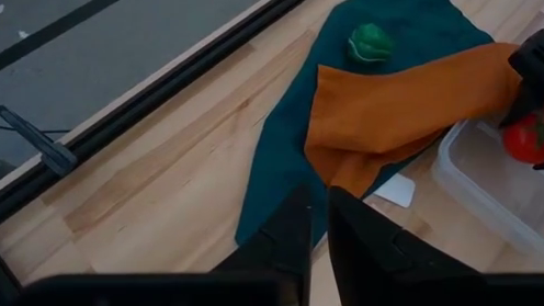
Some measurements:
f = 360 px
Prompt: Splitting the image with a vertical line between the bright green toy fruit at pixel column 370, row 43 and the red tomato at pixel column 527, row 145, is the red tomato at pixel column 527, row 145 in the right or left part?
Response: right

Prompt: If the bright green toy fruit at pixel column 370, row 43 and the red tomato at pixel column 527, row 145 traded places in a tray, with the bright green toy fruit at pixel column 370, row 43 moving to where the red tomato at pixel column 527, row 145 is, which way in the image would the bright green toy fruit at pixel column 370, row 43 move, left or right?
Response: right

